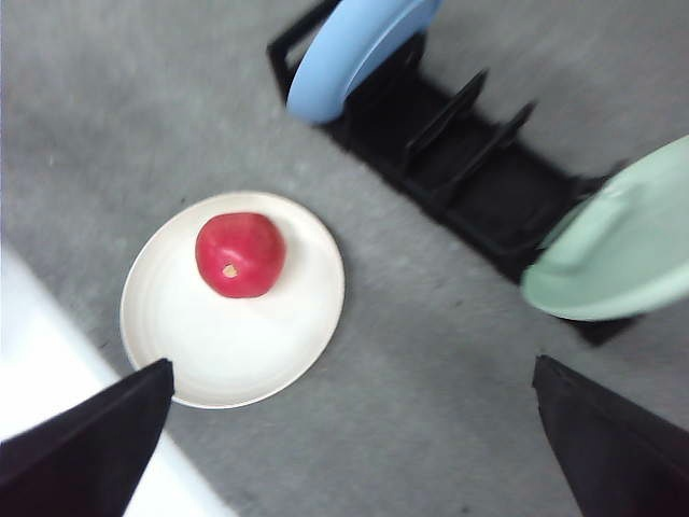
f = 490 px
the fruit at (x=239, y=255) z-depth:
39.2 cm
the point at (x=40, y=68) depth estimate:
58.9 cm
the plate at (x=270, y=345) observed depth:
44.0 cm
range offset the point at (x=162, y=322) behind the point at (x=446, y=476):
5.9 cm
